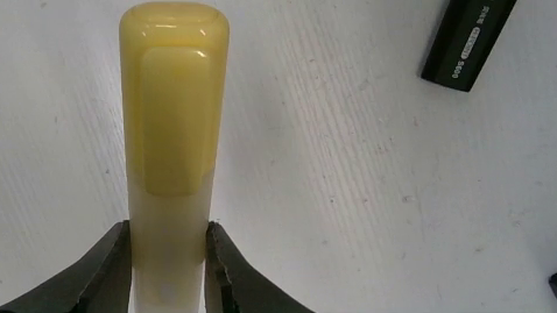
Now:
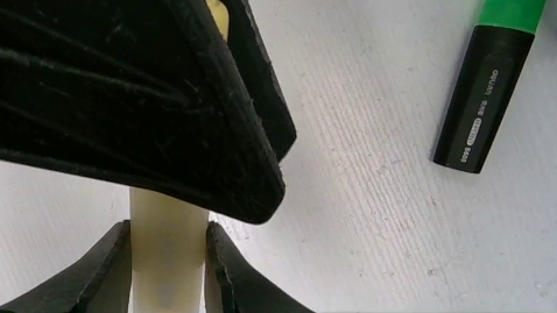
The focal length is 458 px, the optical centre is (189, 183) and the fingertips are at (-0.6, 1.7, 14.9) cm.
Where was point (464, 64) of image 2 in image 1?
out of view
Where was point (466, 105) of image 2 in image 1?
[465, 11]
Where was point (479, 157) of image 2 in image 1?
[472, 73]
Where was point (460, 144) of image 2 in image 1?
[454, 58]
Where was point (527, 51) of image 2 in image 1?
out of view
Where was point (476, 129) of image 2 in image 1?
[472, 40]
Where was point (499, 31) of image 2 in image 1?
out of view
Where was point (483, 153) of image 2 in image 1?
[476, 68]
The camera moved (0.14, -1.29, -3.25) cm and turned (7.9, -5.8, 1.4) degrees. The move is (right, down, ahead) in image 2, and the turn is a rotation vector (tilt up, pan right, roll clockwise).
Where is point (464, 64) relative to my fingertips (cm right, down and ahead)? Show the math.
Same point in image 1: out of view, so can't triangulate
Estimated depth ~ 23.5 cm
Right of the camera ~ 14.3 cm
Down from the camera ~ -6.2 cm
Offset = (right, down, depth) - fingertips = (14.3, -6.2, 23.5) - (-0.6, 1.7, 14.9) = (14.9, -7.9, 8.6) cm
If I closed now, would that point be between the fingertips? no
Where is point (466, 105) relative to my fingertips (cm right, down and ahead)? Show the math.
Same point in image 1: (465, 11)
Lens distortion: small
Without the rotation = (465, 11) rotated by (-7.9, 5.8, -1.4) degrees = (515, 64)
Shift in x = 515 - 466 = 49 px
Pixels from centre = 515 - 189 = 326 px
Depth = (focal length * move right - pixels from centre * move ahead) / shift = (458 * 0.14 - 326 * (-3.25)) / 49 = (64.12 - (-1059.5)) / 49 = 1123.62 / 49 = 22.9 cm
Right of the camera ~ 14.1 cm
Down from the camera ~ -4.0 cm
Offset = (right, down, depth) - fingertips = (14.1, -4.0, 22.9) - (-0.6, 1.7, 14.9) = (14.7, -5.7, 8.0) cm
If I closed now, would that point be between the fingertips? no
